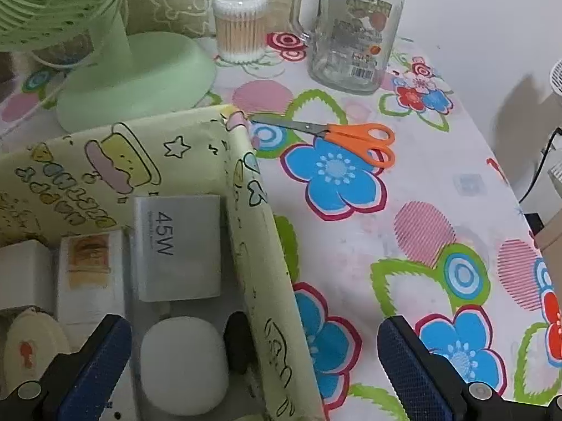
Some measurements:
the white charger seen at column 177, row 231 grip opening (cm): 4.5
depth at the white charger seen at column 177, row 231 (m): 0.172
